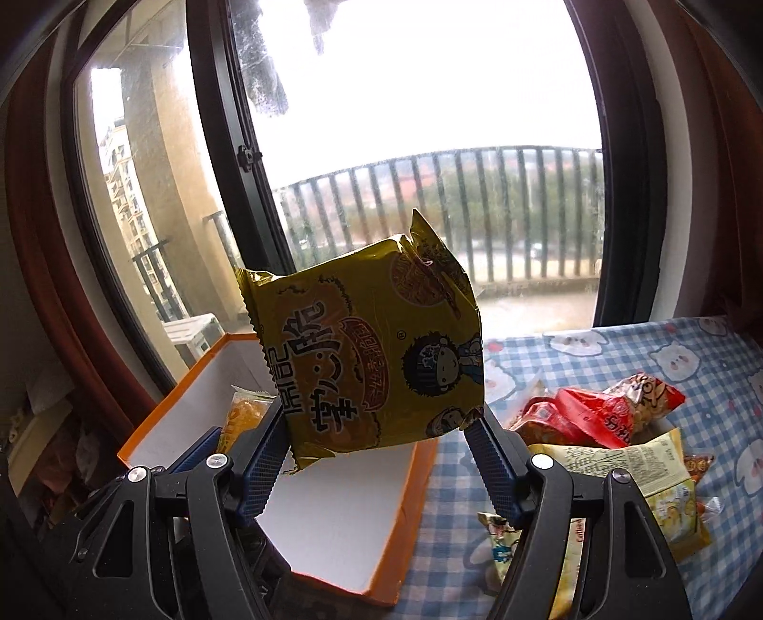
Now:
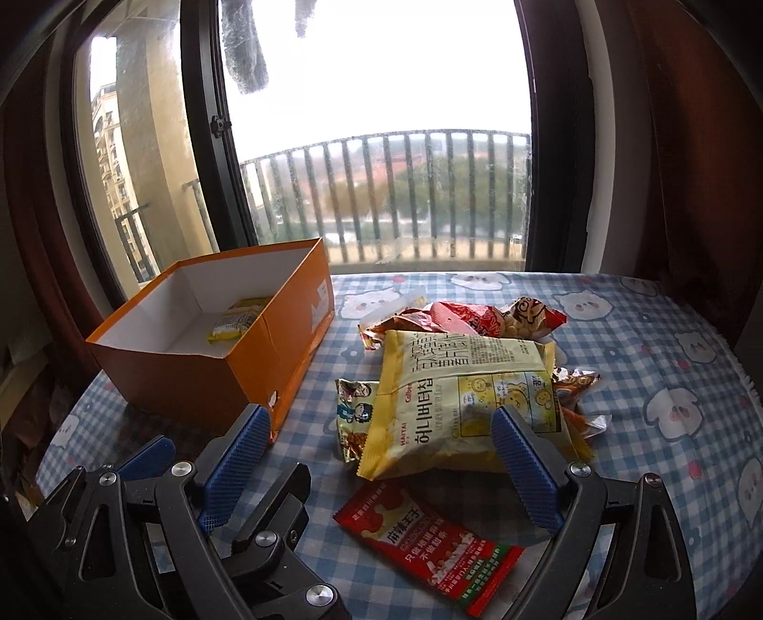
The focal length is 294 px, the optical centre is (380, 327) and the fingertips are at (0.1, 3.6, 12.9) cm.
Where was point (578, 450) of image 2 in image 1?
[703, 541]
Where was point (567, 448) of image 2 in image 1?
[697, 542]
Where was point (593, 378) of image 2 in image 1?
[708, 460]
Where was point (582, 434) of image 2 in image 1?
[702, 519]
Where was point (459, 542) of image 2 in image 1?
out of view
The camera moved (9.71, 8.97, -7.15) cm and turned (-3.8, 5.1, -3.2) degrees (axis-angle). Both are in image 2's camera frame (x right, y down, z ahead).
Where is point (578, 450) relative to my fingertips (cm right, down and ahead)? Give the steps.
Same point in image 1: (703, 541)
Lens distortion: too large to triangulate
Estimated depth ≈ 17.0 cm
Right of the camera ≈ 14.9 cm
Down from the camera ≈ 9.3 cm
Offset = (right, down, depth) - fingertips = (14.9, 9.3, 17.0) - (0.1, 3.6, 12.9) = (14.8, 5.7, 4.1) cm
Between the fingers? no
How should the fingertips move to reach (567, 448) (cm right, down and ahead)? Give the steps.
Same point in image 1: (697, 542)
Lens distortion: too large to triangulate
Estimated depth ≈ 17.0 cm
Right of the camera ≈ 13.7 cm
Down from the camera ≈ 8.9 cm
Offset = (right, down, depth) - fingertips = (13.7, 8.9, 17.0) - (0.1, 3.6, 12.9) = (13.6, 5.3, 4.1) cm
Between the fingers? no
